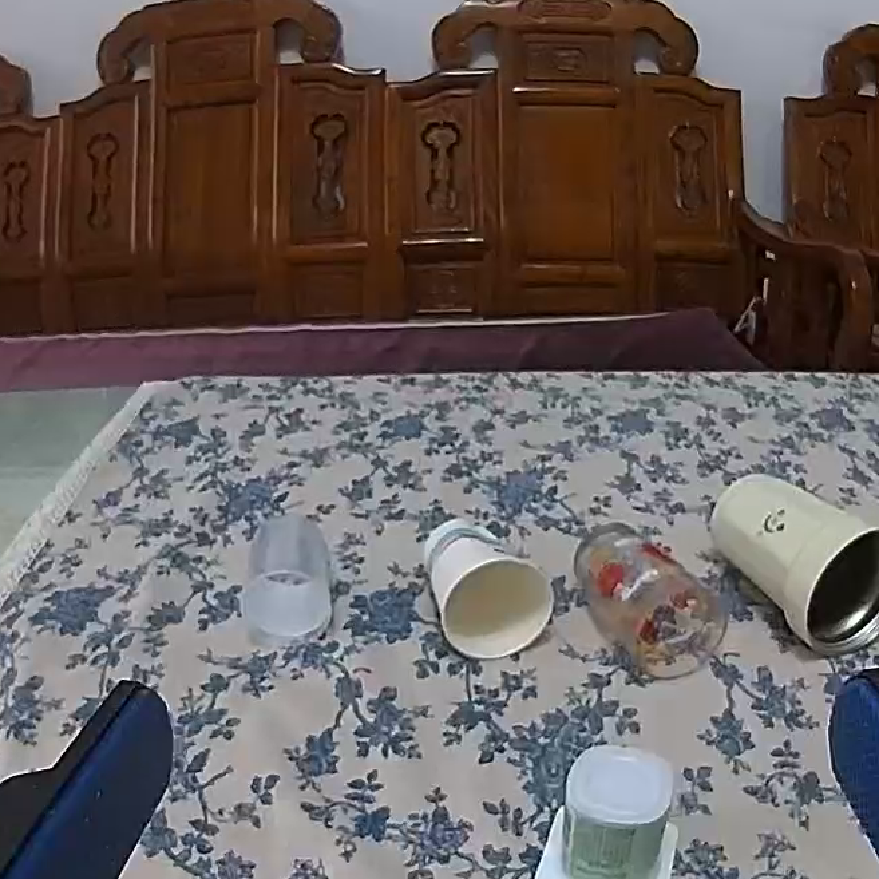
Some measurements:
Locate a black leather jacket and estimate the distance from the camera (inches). I don't see the black leather jacket anywhere in the frame.
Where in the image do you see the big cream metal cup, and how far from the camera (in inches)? column 810, row 561, 18.9 inches
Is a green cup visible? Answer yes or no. Yes.
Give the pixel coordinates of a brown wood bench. column 292, row 186
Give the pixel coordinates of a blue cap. I don't see any blue cap in this image.
